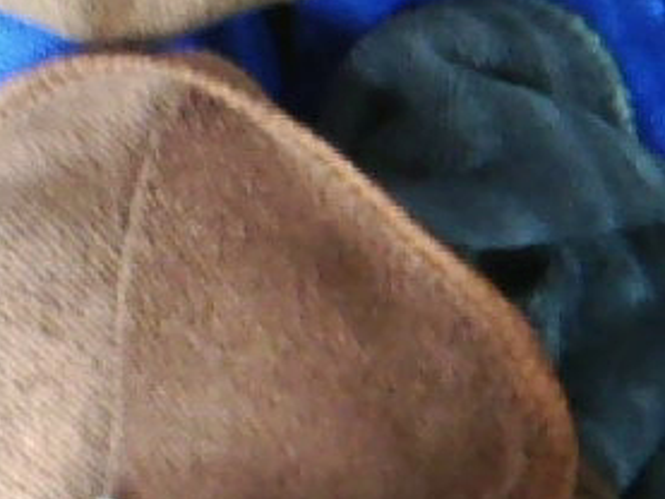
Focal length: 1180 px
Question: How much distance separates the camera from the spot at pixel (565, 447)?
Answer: ~13.4cm

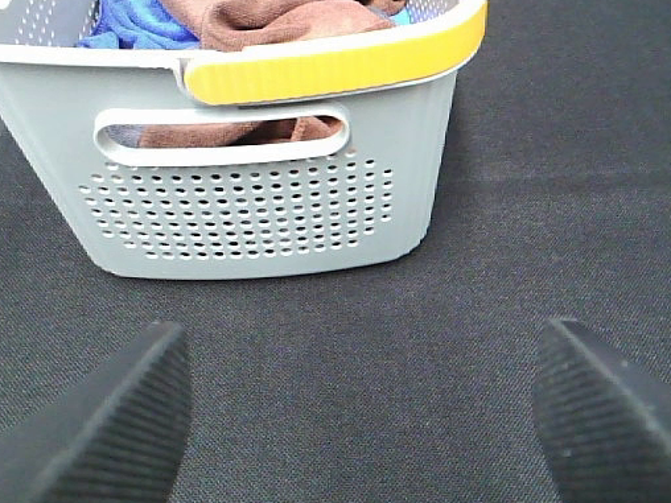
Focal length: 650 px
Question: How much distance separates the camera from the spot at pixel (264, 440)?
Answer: ~37.4cm

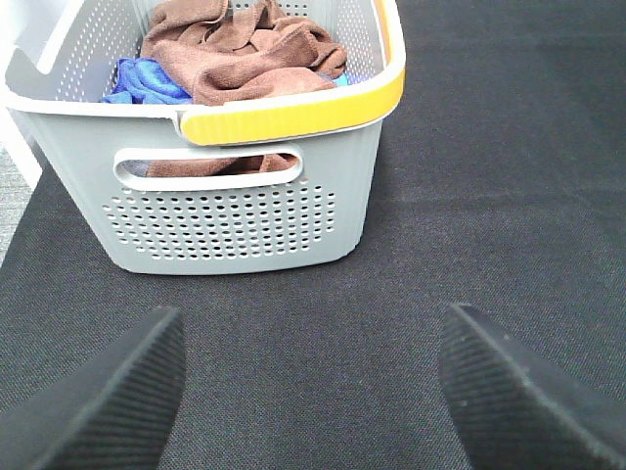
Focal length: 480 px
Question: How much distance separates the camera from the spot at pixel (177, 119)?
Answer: ~26.9cm

